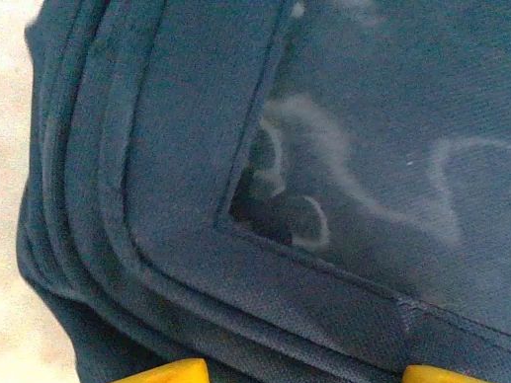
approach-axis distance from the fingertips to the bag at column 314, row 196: 2.6 centimetres.
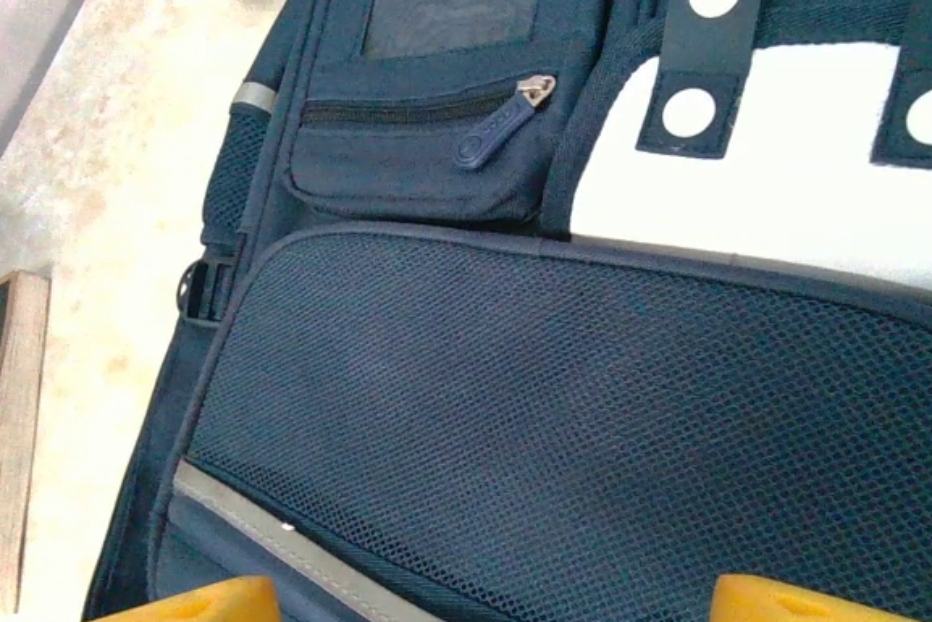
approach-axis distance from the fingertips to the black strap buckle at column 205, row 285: 19.9 centimetres.
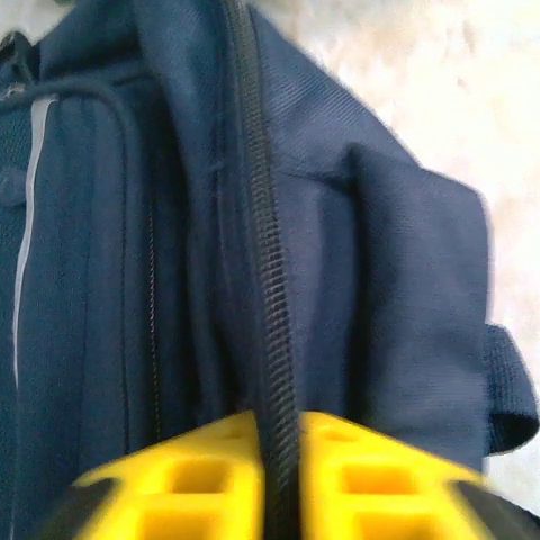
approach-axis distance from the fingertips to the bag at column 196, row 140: 4.7 centimetres.
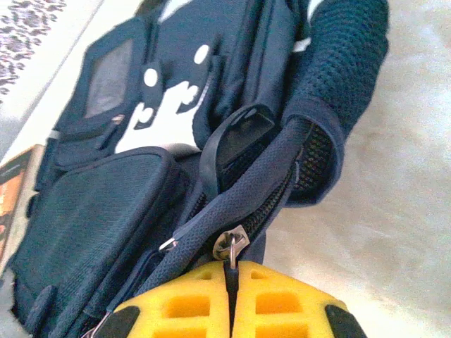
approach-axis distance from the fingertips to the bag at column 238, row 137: 2.4 centimetres.
